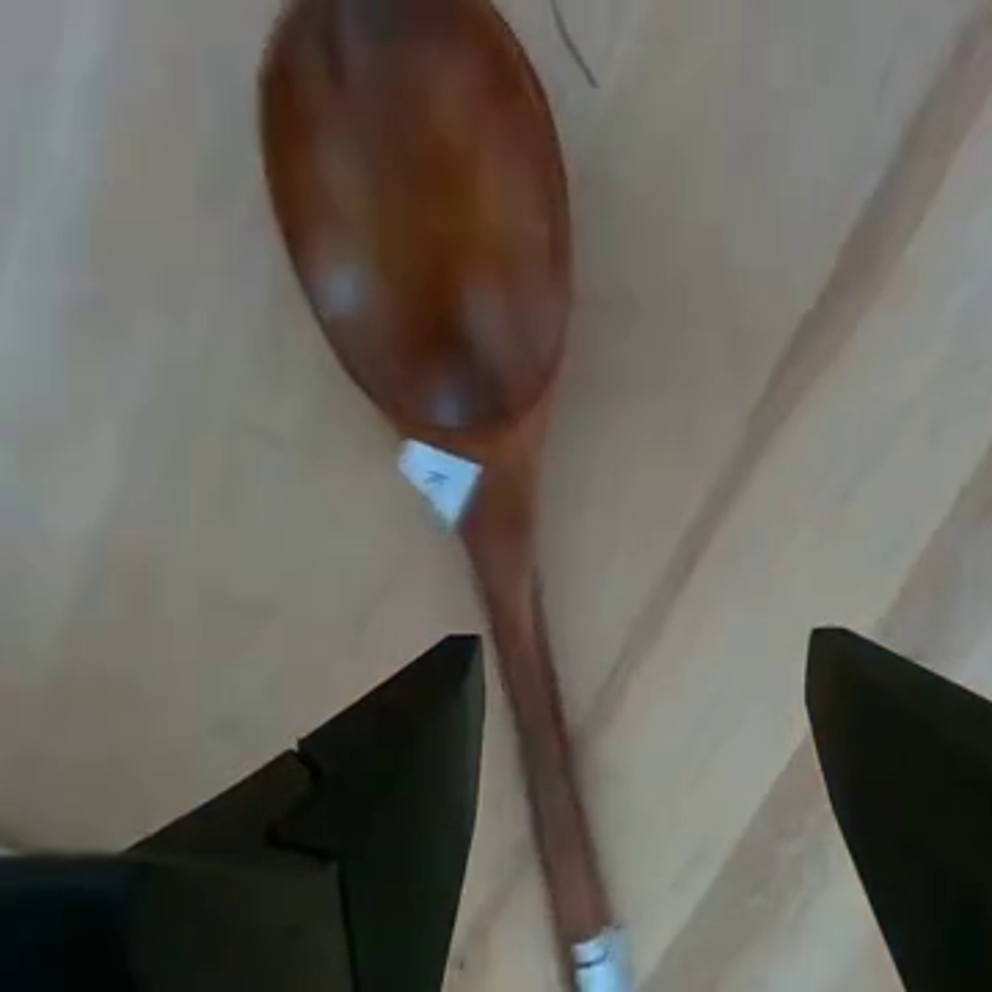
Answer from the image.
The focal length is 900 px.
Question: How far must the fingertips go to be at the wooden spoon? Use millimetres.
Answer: about 72 mm

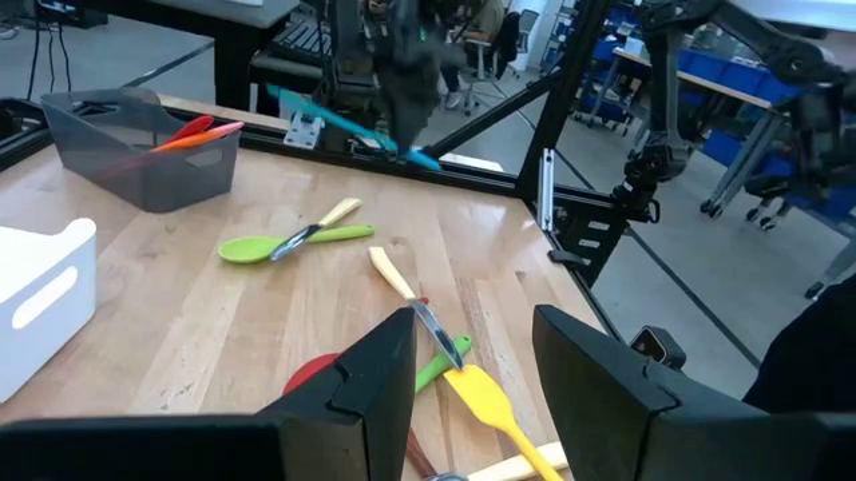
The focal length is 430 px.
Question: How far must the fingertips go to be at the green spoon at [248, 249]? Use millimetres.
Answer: about 420 mm

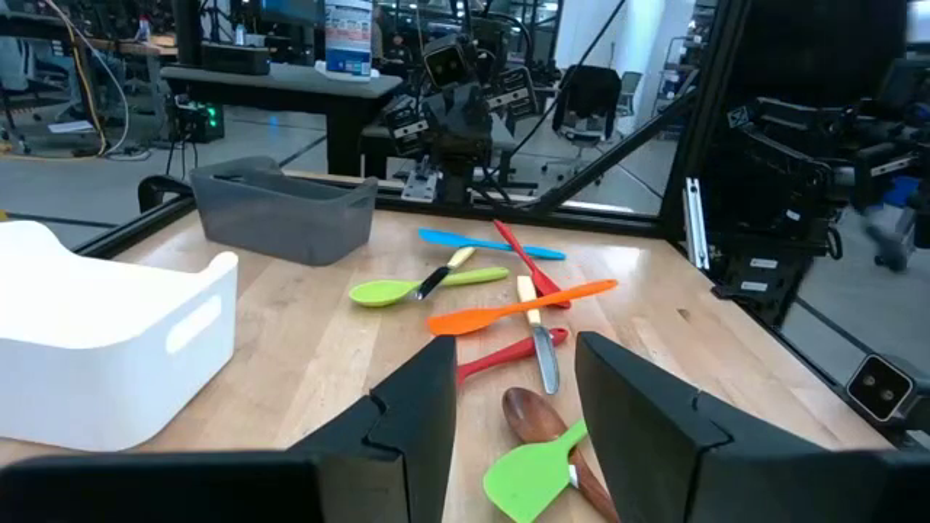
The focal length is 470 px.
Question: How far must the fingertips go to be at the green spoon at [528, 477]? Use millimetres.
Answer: about 200 mm

